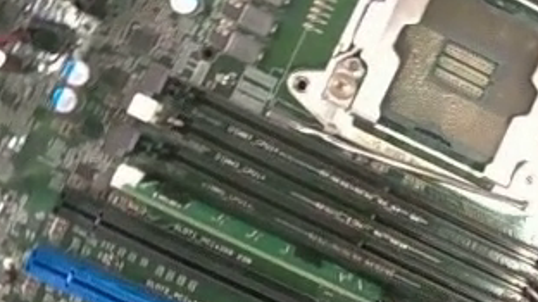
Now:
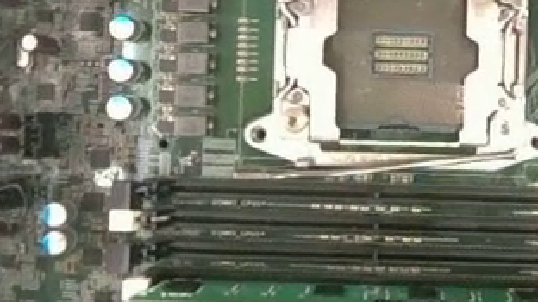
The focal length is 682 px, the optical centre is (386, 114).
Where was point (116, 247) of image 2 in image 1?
[122, 130]
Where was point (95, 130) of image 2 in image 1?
[149, 11]
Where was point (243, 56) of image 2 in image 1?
[319, 6]
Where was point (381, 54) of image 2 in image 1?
[446, 62]
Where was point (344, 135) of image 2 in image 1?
[380, 121]
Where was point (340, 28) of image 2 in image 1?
[421, 21]
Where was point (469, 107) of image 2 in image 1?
[505, 146]
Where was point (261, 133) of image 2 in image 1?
[303, 84]
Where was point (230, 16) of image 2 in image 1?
out of view
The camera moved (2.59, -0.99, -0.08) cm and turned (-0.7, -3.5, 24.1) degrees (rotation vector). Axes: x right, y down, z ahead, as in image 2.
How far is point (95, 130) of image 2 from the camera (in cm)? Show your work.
Same point in image 1: (149, 11)
Lens distortion: small
Corrected for the turn = (149, 11) rotated by (0.7, 3.5, -24.1) degrees = (171, 100)
Parallax in x = 171 - 95 = 76 px
Pixels from centre = 171 - 386 = -215 px
Depth = (focal length · move right - pixels from centre · move ahead) / parallax = (682 · 2.59 - (-215) · (-0.08)) / 76 = (1766.38 - 17.2) / 76 = 1749.18 / 76 = 23.0 cm
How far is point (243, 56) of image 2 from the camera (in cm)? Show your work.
Same point in image 1: (319, 6)
Lens distortion: small
Corrected for the turn = (319, 6) rotated by (0.7, 3.5, -24.1) degrees = (320, 26)
Parallax in x = 320 - 243 = 77 px
Pixels from centre = 320 - 386 = -66 px
Depth = (focal length · move right - pixels from centre · move ahead) / parallax = (682 · 2.59 - (-66) · (-0.08)) / 77 = (1766.38 - 5.28) / 77 = 1761.1 / 77 = 22.9 cm
